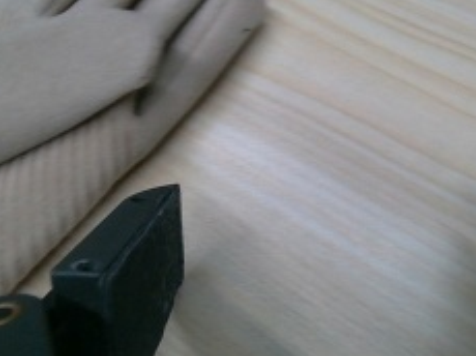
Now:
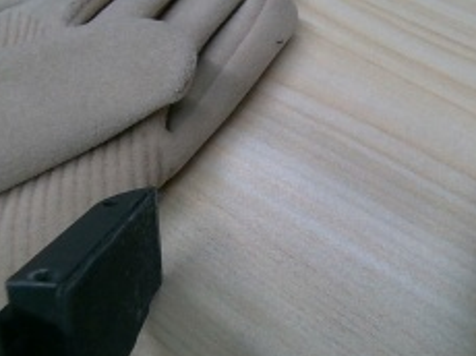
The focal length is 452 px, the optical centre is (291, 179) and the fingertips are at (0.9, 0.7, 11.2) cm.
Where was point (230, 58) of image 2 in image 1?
[198, 46]
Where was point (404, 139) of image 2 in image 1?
[367, 122]
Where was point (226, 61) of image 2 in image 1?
[194, 48]
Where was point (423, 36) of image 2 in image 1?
[389, 22]
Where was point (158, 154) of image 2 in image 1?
[127, 137]
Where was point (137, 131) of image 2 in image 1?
[106, 115]
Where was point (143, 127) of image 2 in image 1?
[112, 111]
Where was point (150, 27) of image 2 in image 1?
[117, 17]
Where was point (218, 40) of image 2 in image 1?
[187, 28]
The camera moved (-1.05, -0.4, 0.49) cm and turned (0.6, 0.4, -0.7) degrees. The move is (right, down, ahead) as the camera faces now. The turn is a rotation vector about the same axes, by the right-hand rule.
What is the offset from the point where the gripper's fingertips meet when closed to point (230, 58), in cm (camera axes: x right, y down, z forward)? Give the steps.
Same point in image 1: (198, 46)
Lens distortion: small
Without the rotation = (198, 46) rotated by (-0.6, -0.4, 0.7) degrees = (197, 50)
Parallax in x = 197 - 230 = -33 px
Pixels from centre = 197 - 291 = -94 px
Depth = (focal length * move right - pixels from centre * move ahead) / parallax = (452 * (-1.05) - (-94) * 0.49) / (-33) = (-474.6 - (-46.06)) / (-33) = -428.54 / (-33) = 13.0 cm
Right of the camera = (x - centre x) * depth / focal length = (230 - 291) * 13.0 / 452 = -1.8 cm
Down from the camera = (y - centre y) * depth / focal length = (58 - 179) * 13.0 / 452 = -3.5 cm
Offset = (right, down, depth) - fingertips = (-1.8, -3.5, 13.0) - (0.9, 0.7, 11.2) = (-2.7, -4.2, 1.8) cm
Is that point where the fingertips would close? no
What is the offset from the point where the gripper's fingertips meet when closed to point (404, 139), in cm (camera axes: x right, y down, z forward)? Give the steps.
Same point in image 1: (367, 122)
Lens distortion: small
Without the rotation = (367, 122) rotated by (-0.6, -0.4, 0.7) degrees = (364, 128)
Parallax in x = 364 - 404 = -40 px
Pixels from centre = 364 - 291 = 73 px
Depth = (focal length * move right - pixels from centre * move ahead) / parallax = (452 * (-1.05) - 73 * 0.49) / (-40) = (-474.6 - 35.77) / (-40) = -510.37 / (-40) = 12.8 cm
Right of the camera = (x - centre x) * depth / focal length = (404 - 291) * 12.8 / 452 = 3.2 cm
Down from the camera = (y - centre y) * depth / focal length = (139 - 179) * 12.8 / 452 = -1.1 cm
Offset = (right, down, depth) - fingertips = (3.2, -1.1, 12.8) - (0.9, 0.7, 11.2) = (2.3, -1.8, 1.6) cm
Is that point where the fingertips would close? no
